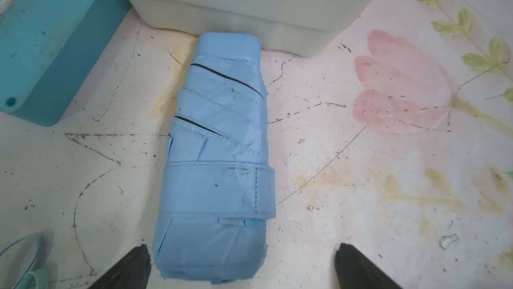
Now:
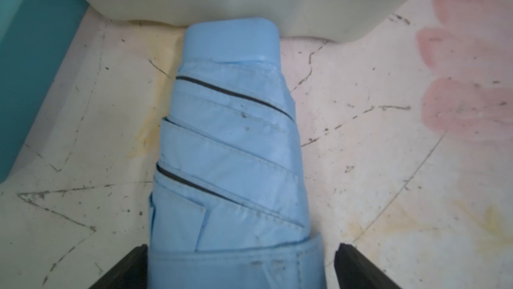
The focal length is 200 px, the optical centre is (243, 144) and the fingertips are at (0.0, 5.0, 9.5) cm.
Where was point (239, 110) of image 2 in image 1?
[230, 87]
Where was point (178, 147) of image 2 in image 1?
[190, 104]
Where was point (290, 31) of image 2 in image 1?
[269, 46]
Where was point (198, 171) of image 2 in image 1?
[202, 118]
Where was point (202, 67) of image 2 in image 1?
[209, 59]
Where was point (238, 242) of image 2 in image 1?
[222, 157]
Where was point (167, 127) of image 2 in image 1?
[184, 92]
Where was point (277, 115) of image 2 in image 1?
[253, 92]
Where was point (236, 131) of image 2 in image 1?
[227, 98]
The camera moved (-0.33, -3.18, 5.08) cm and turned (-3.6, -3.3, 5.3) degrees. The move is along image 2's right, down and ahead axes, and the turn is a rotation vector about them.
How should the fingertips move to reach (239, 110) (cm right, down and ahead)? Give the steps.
In image 1: (230, 87)
Lens distortion: small, but non-square pixels can throw off triangulation
Estimated depth ~ 8.6 cm
Right of the camera = (x - centre x) * depth / focal length = (239 - 243) * 8.6 / 200 = -0.2 cm
Down from the camera = (y - centre y) * depth / focal length = (110 - 144) * 8.6 / 200 = -1.5 cm
From the fingertips = (right, down, depth) - fingertips = (-0.2, -1.5, 8.6) - (0.0, 5.0, 9.5) = (-0.2, -6.5, -0.9) cm
Between the fingers? no
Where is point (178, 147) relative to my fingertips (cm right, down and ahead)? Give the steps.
In image 1: (190, 104)
Lens distortion: small
Corrected for the turn = (190, 104) rotated by (3.6, 3.3, -5.3) degrees = (197, 96)
Parallax in y = 96 - 147 = -51 px
Pixels from centre = 96 - 144 = -48 px
Depth = (focal length * move down - pixels from centre * move ahead) / parallax = (200 * (-3.18) - (-48) * 5.08) / (-51) = (-636 - (-243.84)) / (-51) = -392.16 / (-51) = 7.7 cm
Right of the camera = (x - centre x) * depth / focal length = (178 - 243) * 7.7 / 200 = -2.5 cm
Down from the camera = (y - centre y) * depth / focal length = (147 - 144) * 7.7 / 200 = 0.1 cm
From the fingertips = (right, down, depth) - fingertips = (-2.5, 0.1, 7.7) - (0.0, 5.0, 9.5) = (-2.5, -4.9, -1.8) cm
Between the fingers? no
